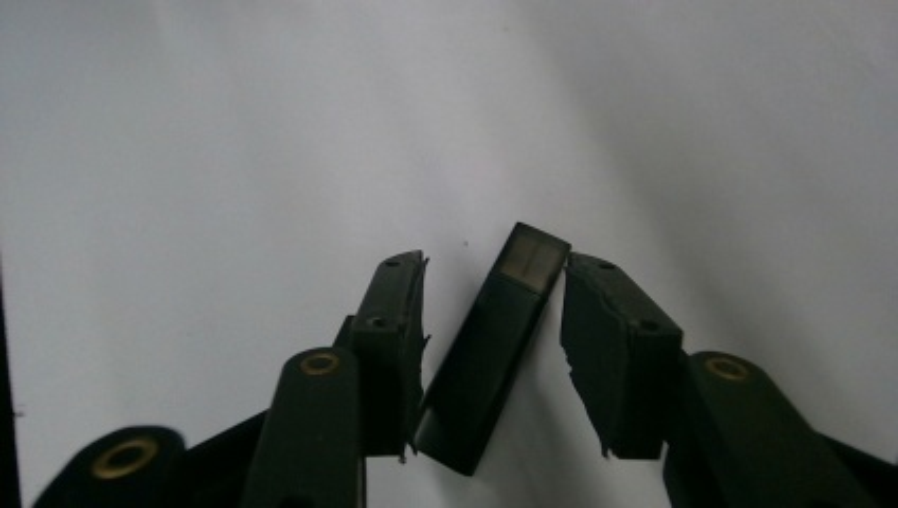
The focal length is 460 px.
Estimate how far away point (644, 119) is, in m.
0.130
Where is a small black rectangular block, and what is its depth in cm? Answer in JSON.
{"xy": [492, 339], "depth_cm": 10.9}
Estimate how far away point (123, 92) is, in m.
0.153
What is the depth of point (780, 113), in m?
0.126
